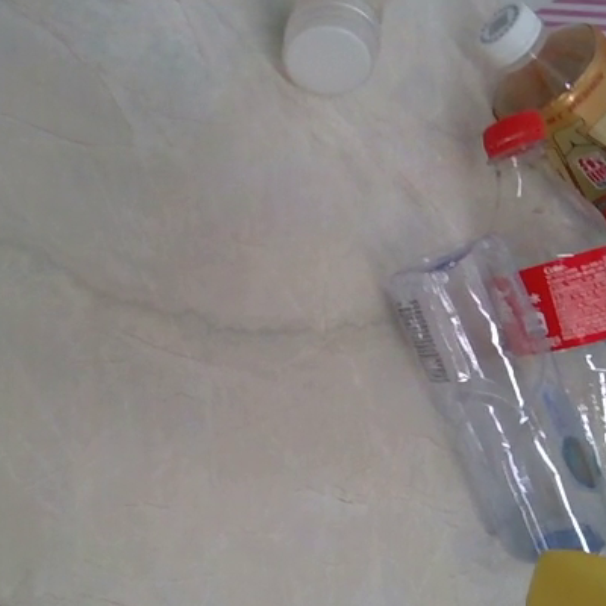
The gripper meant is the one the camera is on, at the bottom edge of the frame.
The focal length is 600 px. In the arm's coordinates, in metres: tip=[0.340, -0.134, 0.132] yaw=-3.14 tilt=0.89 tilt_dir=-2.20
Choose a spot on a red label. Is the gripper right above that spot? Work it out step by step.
Red label: at (576, 293)
Going straight down, the gripper lands at: (14, 541)
Gap right in the image: about 0.249 m
Gap up in the image: about 0.110 m
Image right, in the arm's axes = (cos(yaw), sin(yaw)) = (cos(-3.14), sin(-3.14)) = (-1.000, -0.002)
Image up, in the arm's axes = (-sin(yaw), cos(yaw)) = (0.002, -1.000)
Move = gap right * image right + gap up * image up = 0.249 * (-1.000, -0.002) + 0.110 * (0.002, -1.000) = (-0.249, -0.110) m
Target = tip + move = (0.340, -0.134) + (-0.249, -0.110) = (0.091, -0.244) m
Distance to move = sqrt((-0.249)^2 + (-0.110)^2) = 0.272 m
Lined up (within 0.02 m)? 0.272 >= 0.02, so no
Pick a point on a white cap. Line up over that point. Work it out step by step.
White cap: at (331, 47)
Going straight down, the gripper lands at: (14, 541)
Gap right in the image: about 0.103 m
Gap up in the image: about 0.195 m
Image right, in the arm's axes = (cos(yaw), sin(yaw)) = (cos(-3.14), sin(-3.14)) = (-1.000, -0.002)
Image up, in the arm's axes = (-sin(yaw), cos(yaw)) = (0.002, -1.000)
Move = gap right * image right + gap up * image up = 0.103 * (-1.000, -0.002) + 0.195 * (0.002, -1.000) = (-0.103, -0.195) m
Target = tip + move = (0.340, -0.134) + (-0.103, -0.195) = (0.237, -0.329) m
Distance to move = sqrt((-0.103)^2 + (-0.195)^2) = 0.221 m
Already lined up (within 0.02 m)? 0.221 >= 0.02, so no
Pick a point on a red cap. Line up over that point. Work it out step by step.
Red cap: at (518, 131)
Going straight down, the gripper lands at: (14, 541)
Gap right in the image: about 0.232 m
Gap up in the image: about 0.200 m
Image right, in the arm's axes = (cos(yaw), sin(yaw)) = (cos(-3.14), sin(-3.14)) = (-1.000, -0.002)
Image up, in the arm's axes = (-sin(yaw), cos(yaw)) = (0.002, -1.000)
Move = gap right * image right + gap up * image up = 0.232 * (-1.000, -0.002) + 0.200 * (0.002, -1.000) = (-0.232, -0.200) m
Target = tip + move = (0.340, -0.134) + (-0.232, -0.200) = (0.108, -0.334) m
Distance to move = sqrt((-0.232)^2 + (-0.200)^2) = 0.306 m
Already lined up (within 0.02 m)? 0.306 >= 0.02, so no
